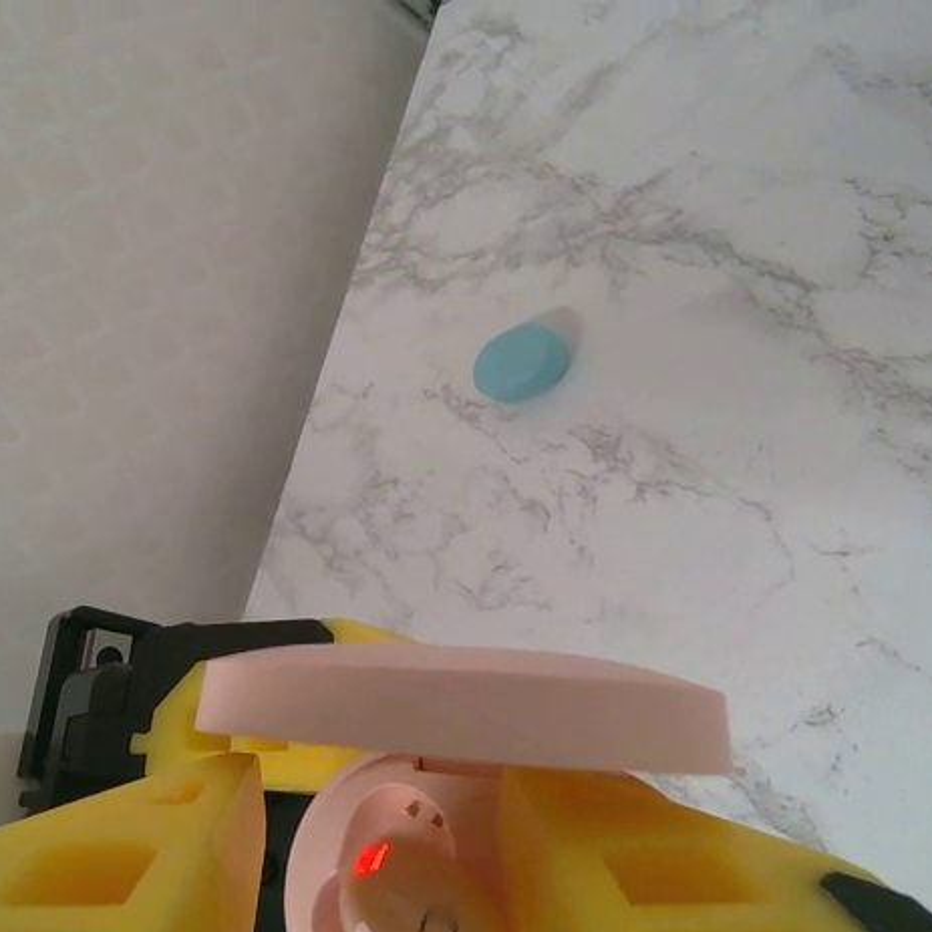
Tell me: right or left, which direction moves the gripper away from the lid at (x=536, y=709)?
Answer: Left
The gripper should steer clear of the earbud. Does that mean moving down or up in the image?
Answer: Up
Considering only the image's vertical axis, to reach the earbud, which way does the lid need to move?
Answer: Down
